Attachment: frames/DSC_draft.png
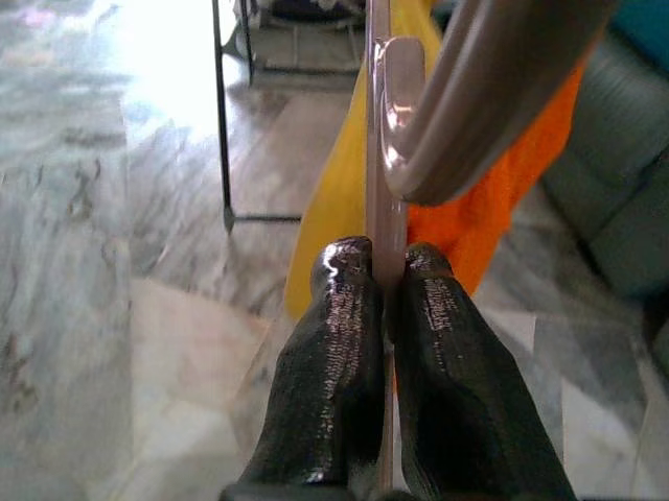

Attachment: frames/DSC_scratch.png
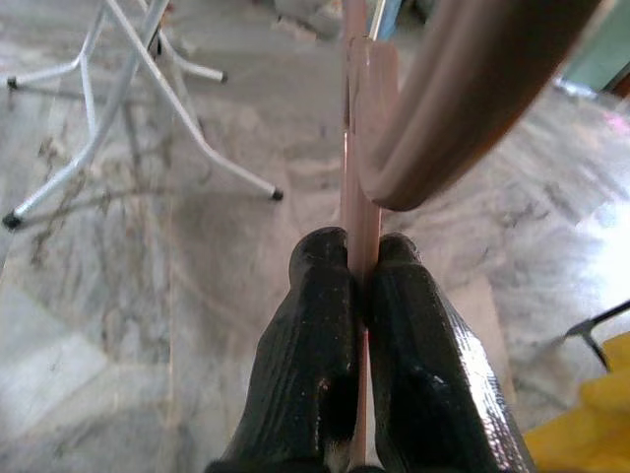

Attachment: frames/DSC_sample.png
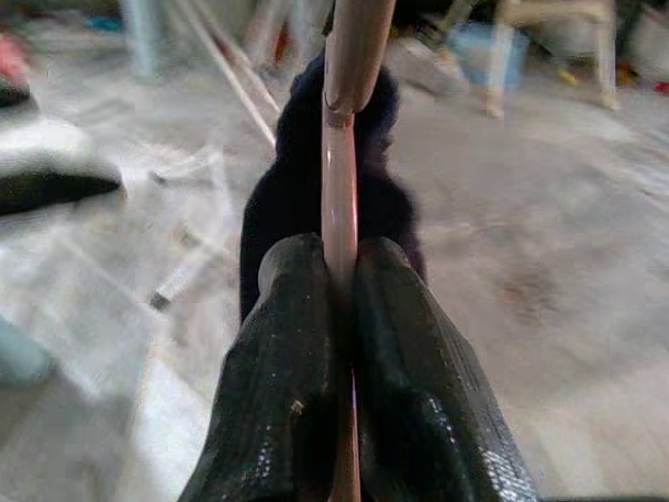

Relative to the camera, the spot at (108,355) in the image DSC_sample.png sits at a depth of 93.4 cm.
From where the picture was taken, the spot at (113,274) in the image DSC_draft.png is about 97.3 cm away.
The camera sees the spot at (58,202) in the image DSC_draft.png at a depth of 110.0 cm.
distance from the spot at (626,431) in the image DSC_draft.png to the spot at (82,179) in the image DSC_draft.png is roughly 140.7 cm
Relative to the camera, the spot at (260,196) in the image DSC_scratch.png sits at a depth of 108.0 cm.
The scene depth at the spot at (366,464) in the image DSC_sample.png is 6.9 cm.
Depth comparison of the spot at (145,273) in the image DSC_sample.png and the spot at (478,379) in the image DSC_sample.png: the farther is the spot at (145,273) in the image DSC_sample.png.
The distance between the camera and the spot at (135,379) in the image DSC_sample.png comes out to 89.9 cm.
